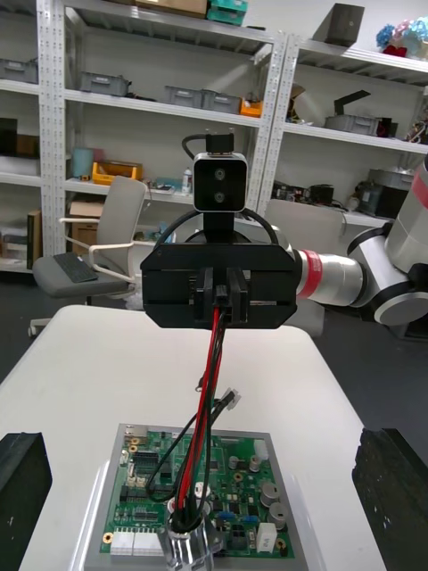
Is the point at column 151, row 52 at less than 4 m from the camera?
Answer: yes
The point at column 265, row 155 is further than the point at column 213, row 305 by how much? Round it. Tell me briefly.
Answer: 2.2 m farther.
I'm checking: the point at column 340, row 280 further than 0.2 m from the camera?
Answer: yes
The point at column 151, row 52 to the point at column 340, row 280, how far? Round it. Answer in a sentence.
Answer: I'd say 2.6 m.
Which of the point at column 334, row 159 or the point at column 407, row 357 is the shorter distance from the camera? Answer in a sentence.
Answer: The point at column 407, row 357 sits closer.
